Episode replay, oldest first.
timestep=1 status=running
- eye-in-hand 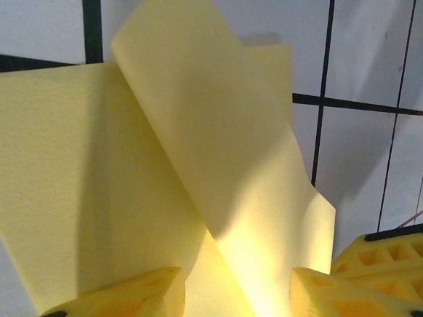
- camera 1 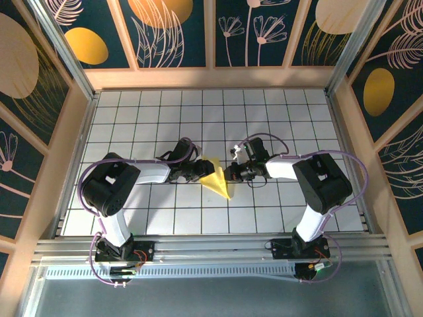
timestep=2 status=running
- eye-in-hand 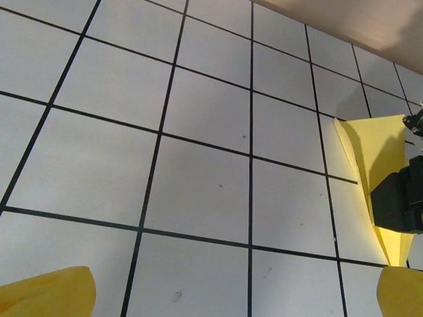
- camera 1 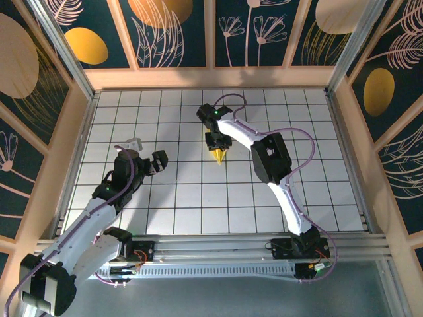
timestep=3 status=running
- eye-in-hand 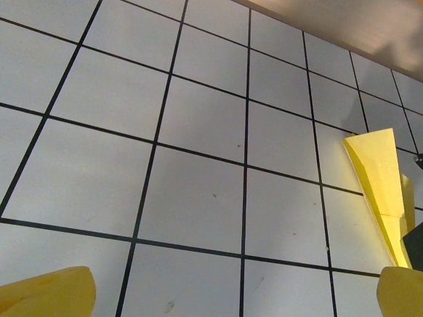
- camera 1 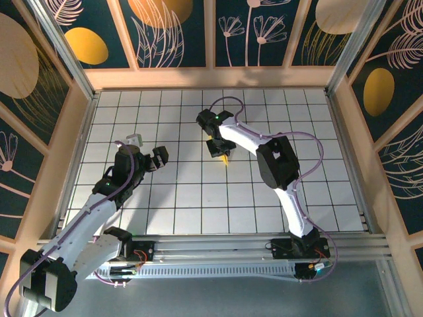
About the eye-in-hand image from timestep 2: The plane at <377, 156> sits 32.5 cm from the gripper's fingertips.
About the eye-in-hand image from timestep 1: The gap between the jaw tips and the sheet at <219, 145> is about 4.5 cm.
